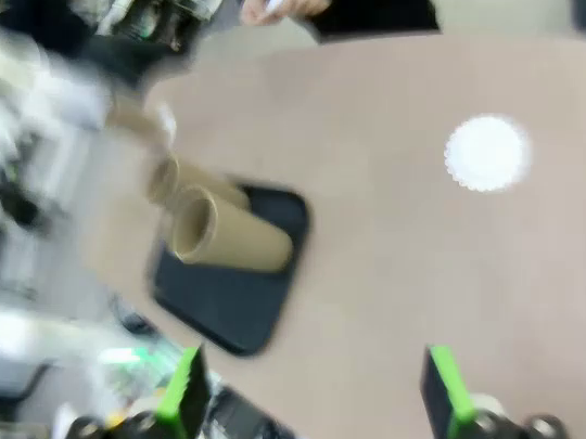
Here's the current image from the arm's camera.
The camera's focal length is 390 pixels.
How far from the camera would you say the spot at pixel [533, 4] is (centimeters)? 122.9cm.
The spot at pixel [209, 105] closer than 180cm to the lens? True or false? True.
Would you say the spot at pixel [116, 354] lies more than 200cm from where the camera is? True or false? False.
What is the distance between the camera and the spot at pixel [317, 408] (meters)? 0.464m.
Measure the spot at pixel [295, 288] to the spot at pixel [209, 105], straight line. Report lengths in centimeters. 48.4cm.
